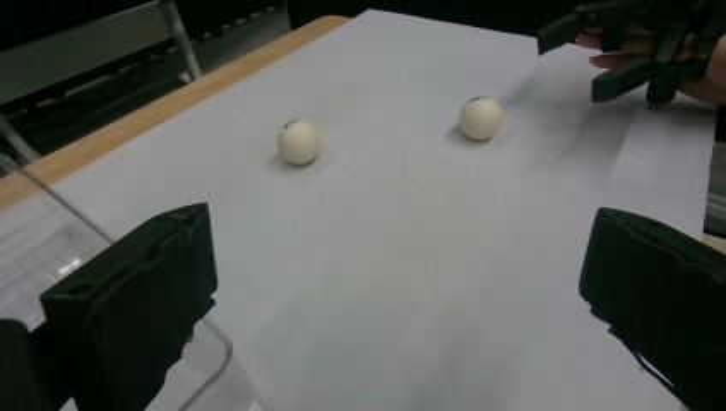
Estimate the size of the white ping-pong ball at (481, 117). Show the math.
Real size ≈ 3.9 cm
Edge pixels: (481, 96), (481, 139)
Apparent size = 139 - 96 = 43 px
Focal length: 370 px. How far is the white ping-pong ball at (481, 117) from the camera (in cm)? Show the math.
Distance = focal length * real size / apparent size = 370 * 3.9 / 43 = 33.6 cm
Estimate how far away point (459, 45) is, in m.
0.525
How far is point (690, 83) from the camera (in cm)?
35.3
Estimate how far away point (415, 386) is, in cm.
21.0
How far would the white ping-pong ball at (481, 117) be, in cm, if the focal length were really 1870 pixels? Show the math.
Distance = focal length * real size / apparent size = 1870 * 3.9 / 43 = 169.6 cm
